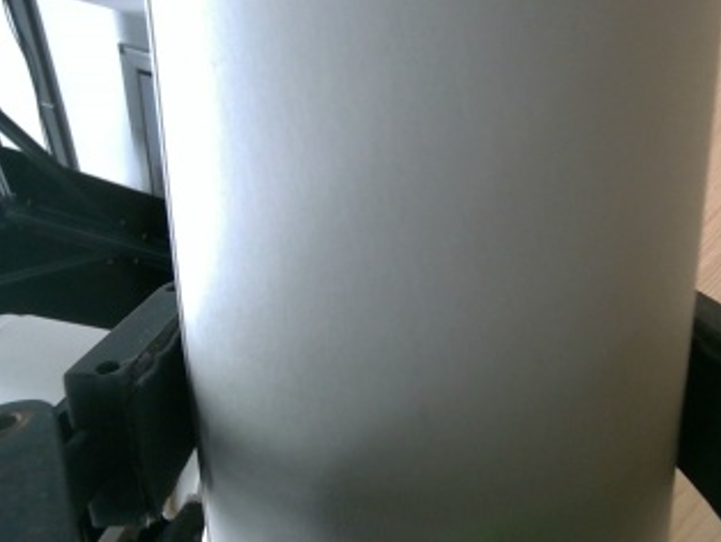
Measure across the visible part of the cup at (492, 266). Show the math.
Physical span ≈ 6.9 cm
Endpoints: (175, 266), (696, 266)
Apparent span = 696 - 175 = 521 px
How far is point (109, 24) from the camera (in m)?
1.509
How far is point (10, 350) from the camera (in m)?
0.245
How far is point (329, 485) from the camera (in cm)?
6.3
